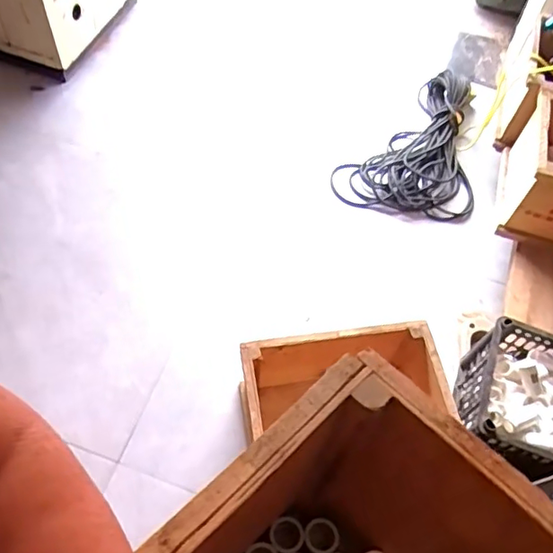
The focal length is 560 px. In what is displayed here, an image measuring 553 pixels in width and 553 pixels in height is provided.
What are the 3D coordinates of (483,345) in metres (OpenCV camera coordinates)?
(0.456, 0.151, 1.236)

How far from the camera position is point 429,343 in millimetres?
1192

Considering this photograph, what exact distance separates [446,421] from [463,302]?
4.114 ft

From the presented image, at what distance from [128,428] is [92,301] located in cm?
38.5

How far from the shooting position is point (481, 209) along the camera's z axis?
1.651 meters

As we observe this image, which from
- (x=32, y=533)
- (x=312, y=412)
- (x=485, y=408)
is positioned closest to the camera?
(x=32, y=533)

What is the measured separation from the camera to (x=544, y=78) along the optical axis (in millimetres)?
1486

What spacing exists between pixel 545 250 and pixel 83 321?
128.1 centimetres

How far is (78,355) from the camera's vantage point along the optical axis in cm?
148.3

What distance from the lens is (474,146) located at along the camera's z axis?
5.788 ft

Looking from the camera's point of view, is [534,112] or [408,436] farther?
[534,112]

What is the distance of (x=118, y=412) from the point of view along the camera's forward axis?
1.358 metres

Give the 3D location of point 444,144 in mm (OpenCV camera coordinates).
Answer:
(527, -412, 1755)

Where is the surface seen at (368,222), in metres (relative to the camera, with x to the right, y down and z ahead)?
(0.280, -0.165, 1.706)

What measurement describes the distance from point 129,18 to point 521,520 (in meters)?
1.933

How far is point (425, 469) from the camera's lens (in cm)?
40.1

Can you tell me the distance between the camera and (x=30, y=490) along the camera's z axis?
9.76 inches

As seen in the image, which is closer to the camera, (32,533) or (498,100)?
(32,533)

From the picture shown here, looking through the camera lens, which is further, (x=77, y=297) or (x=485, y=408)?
(x=77, y=297)

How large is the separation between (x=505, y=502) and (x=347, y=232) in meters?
1.403

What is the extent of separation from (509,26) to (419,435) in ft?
7.224

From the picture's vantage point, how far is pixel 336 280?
5.476ft

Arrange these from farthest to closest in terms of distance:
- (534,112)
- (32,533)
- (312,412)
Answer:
(534,112) > (312,412) > (32,533)
